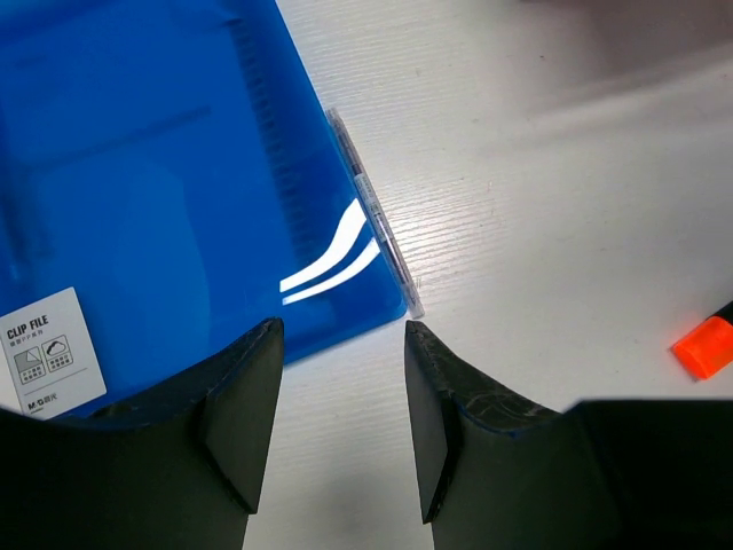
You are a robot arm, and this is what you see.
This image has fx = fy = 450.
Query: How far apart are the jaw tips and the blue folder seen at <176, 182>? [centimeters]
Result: 19.5 cm
